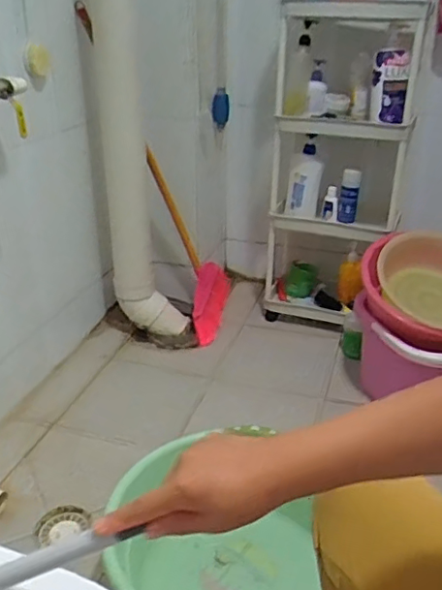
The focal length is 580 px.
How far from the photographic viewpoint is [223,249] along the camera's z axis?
1.890 meters

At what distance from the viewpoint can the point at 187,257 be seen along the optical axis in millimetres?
1713

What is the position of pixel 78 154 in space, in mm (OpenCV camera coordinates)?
(-343, -337, 1398)

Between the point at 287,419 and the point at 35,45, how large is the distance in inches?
38.61

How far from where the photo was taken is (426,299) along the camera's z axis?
1.371 metres

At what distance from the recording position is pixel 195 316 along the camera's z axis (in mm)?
1606

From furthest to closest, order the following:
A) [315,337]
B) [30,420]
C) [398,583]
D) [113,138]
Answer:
[315,337], [113,138], [30,420], [398,583]

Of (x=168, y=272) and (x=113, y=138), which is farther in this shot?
(x=168, y=272)

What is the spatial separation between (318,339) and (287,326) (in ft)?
0.356

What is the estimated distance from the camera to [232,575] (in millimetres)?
985

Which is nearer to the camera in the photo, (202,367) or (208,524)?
(208,524)

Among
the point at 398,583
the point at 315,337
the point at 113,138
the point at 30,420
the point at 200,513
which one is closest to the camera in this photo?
the point at 200,513

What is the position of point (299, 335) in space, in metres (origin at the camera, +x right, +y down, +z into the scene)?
(0.224, 0.116, 1.635)

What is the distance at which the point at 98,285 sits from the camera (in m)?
1.621

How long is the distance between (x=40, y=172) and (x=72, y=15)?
0.356 meters

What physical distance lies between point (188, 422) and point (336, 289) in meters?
0.673

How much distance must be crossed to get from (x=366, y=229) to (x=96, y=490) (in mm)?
960

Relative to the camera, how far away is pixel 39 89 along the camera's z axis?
1.262 m

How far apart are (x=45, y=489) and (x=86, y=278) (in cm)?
64.8

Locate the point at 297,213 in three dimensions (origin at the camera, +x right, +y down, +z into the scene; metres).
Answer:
(0.209, -0.223, 1.589)

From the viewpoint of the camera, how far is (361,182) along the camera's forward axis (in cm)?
163.3

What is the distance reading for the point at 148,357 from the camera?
1.493 meters

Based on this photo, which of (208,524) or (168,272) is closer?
(208,524)
